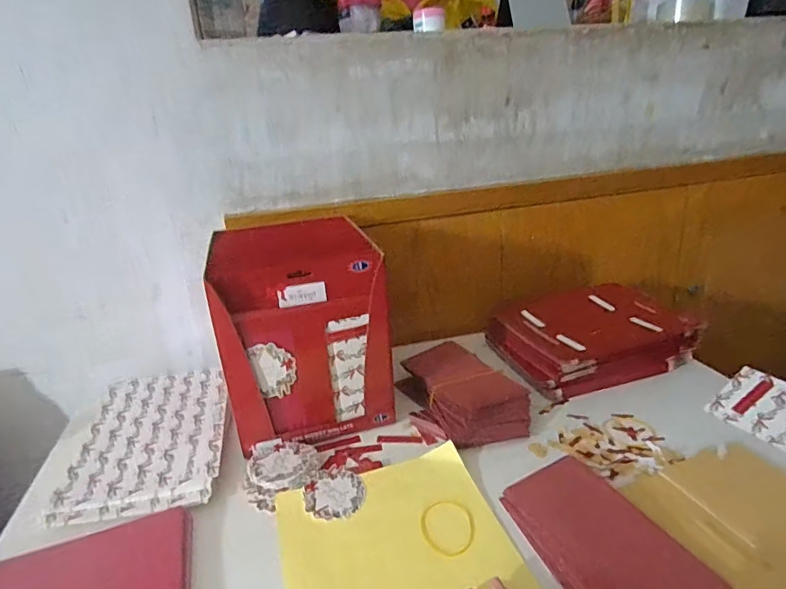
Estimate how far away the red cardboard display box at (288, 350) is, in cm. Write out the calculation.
Endpoints: (282, 223), (324, 440)
Real span ≈ 29.4 cm
Span in the image = √((324 − 282)² + (440 − 223)²) = 221 px
Focal length ≈ 490 px
Distance from the camera = focal length × real span ÷ span in the image = 490 × 29.4 ÷ 221 = 65.2 cm
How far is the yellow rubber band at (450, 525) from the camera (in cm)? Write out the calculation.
Endpoints: (447, 501), (447, 556)
Real span ≈ 5.6 cm
Span in the image = 556 − 501 = 55 px
Distance from the camera = focal length × real span ÷ span in the image = 490 × 5.6 ÷ 55 = 49.9 cm
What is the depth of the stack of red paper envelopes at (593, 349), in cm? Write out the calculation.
Endpoints: (510, 366), (693, 316)
Real span ≈ 30.8 cm
Span in the image = √((693 − 510)² + (366 − 316)²) = 190 px
Distance from the camera = focal length × real span ÷ span in the image = 490 × 30.8 ÷ 190 = 79.4 cm
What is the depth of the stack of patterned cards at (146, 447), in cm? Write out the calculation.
Endpoints: (44, 522), (219, 370)
Real span ≈ 31.0 cm
Span in the image = √((219 − 44)² + (522 − 370)²) = 232 px
Distance from the camera = focal length × real span ÷ span in the image = 490 × 31.0 ÷ 232 = 65.5 cm
